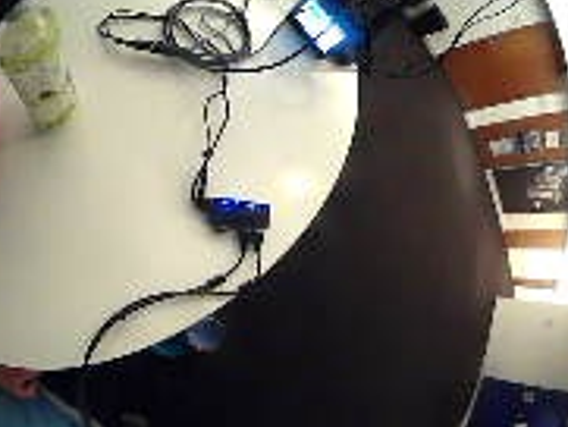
Which is nearer in depth, point (117, 299) or point (164, 98)? -> Point (117, 299) sits closer.
Point (130, 171) closer than 0.64 m to the lens? Reply YES or NO. -> YES
Which object, point (174, 189) or point (227, 149), has more distance to the camera? -> Point (227, 149), by depth.
How far away from the viewer does point (149, 227) sit, in metres? -> About 0.282 m from the camera.
From this vantage point, how far off is point (183, 287), in metres? -> Around 0.296 m.
